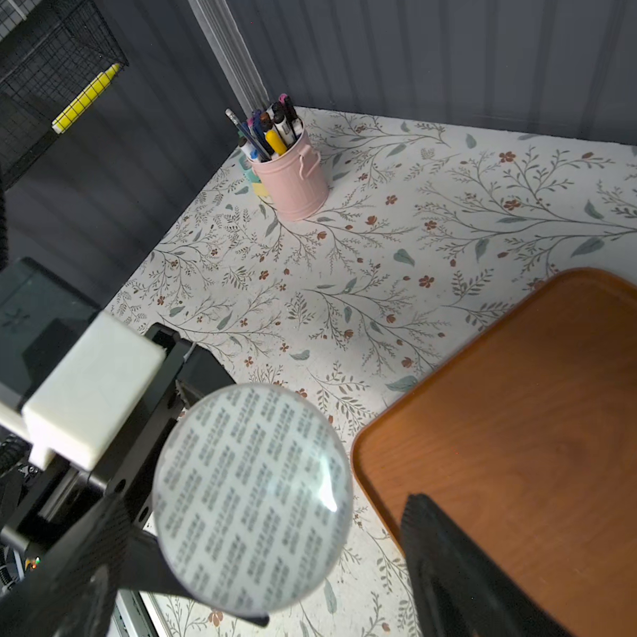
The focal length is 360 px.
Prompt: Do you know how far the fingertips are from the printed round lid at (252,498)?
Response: 7 mm

